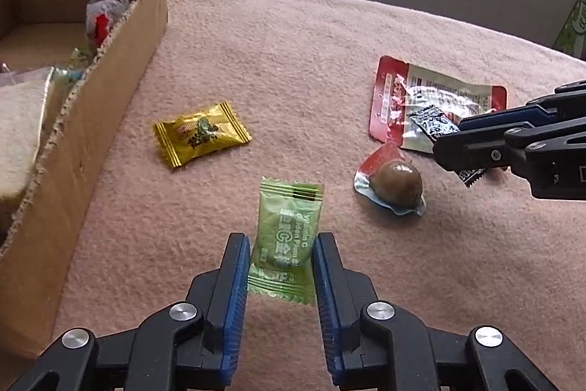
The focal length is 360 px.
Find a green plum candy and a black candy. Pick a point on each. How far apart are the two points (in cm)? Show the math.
Green plum candy: at (288, 212), depth ≈ 12.5 cm
Black candy: at (432, 120), depth ≈ 21.1 cm
Offset across the image ≈ 10.2 cm
Depth offset = 21.1 - 12.5 = 8.6 cm
Distance = sqrt(offset across the image^2 + depth offset^2) = sqrt(10.2^2 + 8.6^2) = 13.3 cm
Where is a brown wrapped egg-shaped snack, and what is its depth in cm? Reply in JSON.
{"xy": [396, 182], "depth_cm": 17.0}
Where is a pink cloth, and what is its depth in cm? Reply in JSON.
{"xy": [288, 44], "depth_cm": 25.8}
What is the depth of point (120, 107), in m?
0.180
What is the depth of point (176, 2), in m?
0.284
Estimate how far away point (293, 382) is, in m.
0.116
